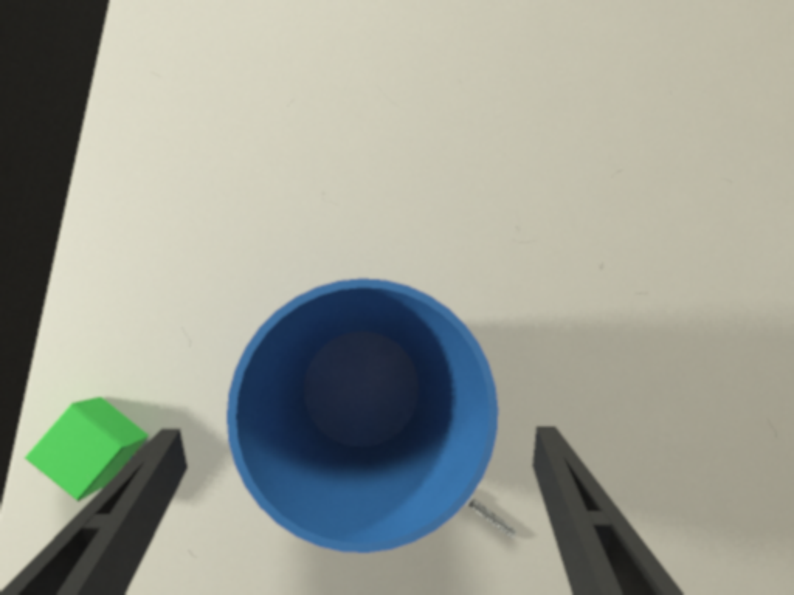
> Distance and direction, both horizontal and vertical, from the gripper's aim to the bolt?
right 5.3 centimetres and down 12.1 centimetres
> Is the gap between the fingertips and the cup smaller than 6 centimetres?
no
> How do I get my jaws over to the point at [261, 459]? Need all three directions.
left 3.7 centimetres, down 4.4 centimetres and forward 4.9 centimetres
